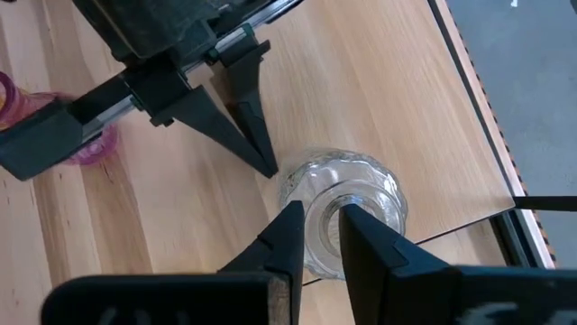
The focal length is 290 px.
Is the pink vase near (21, 103) positioned less than 19 inches from the arm's fingertips?
[A] No
[B] Yes

B

